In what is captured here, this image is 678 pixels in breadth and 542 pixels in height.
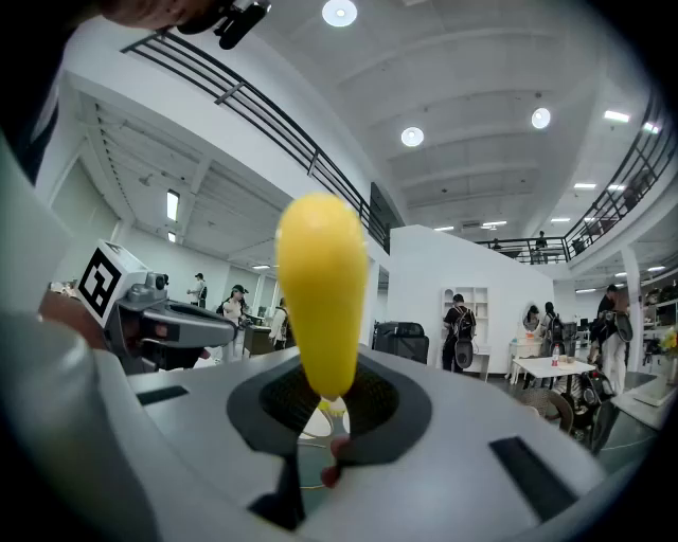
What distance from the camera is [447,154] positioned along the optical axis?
3.857m

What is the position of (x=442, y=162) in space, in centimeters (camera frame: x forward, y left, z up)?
(421.1, -349.0, 350.2)

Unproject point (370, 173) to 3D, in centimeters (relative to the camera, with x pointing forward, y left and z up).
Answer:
(405.7, -91.6, 264.3)

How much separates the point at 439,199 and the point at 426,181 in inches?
47.87

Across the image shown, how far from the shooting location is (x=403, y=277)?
3.853 metres

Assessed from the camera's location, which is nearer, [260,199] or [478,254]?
[260,199]

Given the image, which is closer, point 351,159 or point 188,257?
point 351,159

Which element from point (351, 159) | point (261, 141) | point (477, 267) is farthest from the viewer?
point (351, 159)

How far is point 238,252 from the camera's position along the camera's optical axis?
15.648 ft

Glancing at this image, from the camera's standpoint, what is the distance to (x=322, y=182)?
2512mm

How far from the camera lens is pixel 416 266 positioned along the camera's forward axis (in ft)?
12.225

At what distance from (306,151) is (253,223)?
170.5cm

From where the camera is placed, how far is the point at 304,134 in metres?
2.175

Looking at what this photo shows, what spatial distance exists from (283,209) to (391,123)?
3.916m

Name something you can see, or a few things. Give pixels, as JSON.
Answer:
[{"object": "yellow handle", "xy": [320, 302]}]

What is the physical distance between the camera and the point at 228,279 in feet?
18.291

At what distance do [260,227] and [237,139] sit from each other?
6.627 ft

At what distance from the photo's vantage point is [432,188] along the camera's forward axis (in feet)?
17.805
